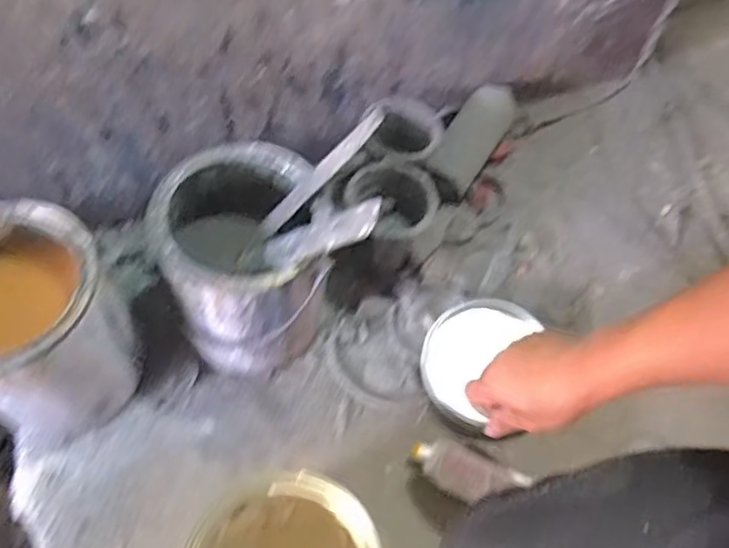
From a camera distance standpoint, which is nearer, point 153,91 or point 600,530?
point 600,530

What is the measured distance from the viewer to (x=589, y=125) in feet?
3.254

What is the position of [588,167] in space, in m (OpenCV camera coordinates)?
(0.327, -0.155, 0.964)

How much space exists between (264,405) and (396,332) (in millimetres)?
171

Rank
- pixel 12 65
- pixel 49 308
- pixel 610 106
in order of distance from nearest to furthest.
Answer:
pixel 12 65 → pixel 49 308 → pixel 610 106

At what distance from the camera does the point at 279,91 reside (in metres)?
0.745

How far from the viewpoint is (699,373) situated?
1.508ft

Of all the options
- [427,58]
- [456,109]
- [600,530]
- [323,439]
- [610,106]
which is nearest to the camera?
[600,530]

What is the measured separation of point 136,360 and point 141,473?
0.383 ft

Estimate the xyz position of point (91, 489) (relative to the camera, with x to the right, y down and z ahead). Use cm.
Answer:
(-28.1, 22.1, 67.7)

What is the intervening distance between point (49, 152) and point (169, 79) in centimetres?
15.0

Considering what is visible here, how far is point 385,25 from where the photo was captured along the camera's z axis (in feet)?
2.387

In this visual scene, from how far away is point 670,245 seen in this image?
90.0 cm

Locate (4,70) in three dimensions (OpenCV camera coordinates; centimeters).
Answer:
(-32.0, -18.1, 58.6)

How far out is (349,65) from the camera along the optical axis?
2.482ft

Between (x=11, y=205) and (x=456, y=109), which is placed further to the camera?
(x=456, y=109)

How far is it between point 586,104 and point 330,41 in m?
0.466

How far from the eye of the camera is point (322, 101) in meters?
0.786

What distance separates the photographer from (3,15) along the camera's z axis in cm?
54.2

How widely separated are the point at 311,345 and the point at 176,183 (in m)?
0.247

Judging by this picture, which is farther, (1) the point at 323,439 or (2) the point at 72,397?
(1) the point at 323,439

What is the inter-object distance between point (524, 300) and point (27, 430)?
0.591 metres

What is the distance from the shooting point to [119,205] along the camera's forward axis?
2.604ft
